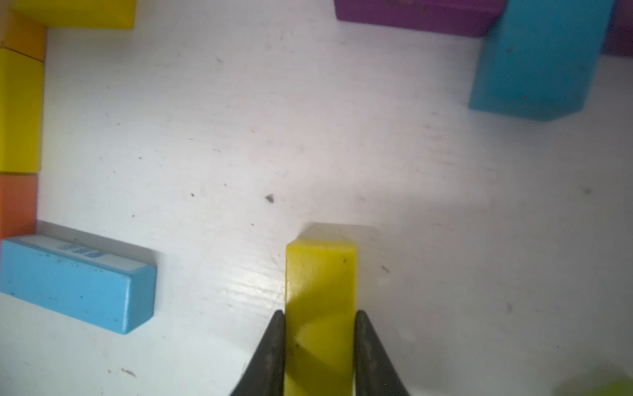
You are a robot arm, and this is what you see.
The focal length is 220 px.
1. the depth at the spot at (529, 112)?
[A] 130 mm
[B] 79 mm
B
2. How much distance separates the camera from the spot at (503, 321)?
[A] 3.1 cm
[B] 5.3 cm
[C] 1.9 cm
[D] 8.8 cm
D
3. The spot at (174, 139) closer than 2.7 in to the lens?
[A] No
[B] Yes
A
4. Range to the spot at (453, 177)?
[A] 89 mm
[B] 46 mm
A
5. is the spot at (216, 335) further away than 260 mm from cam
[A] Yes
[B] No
B
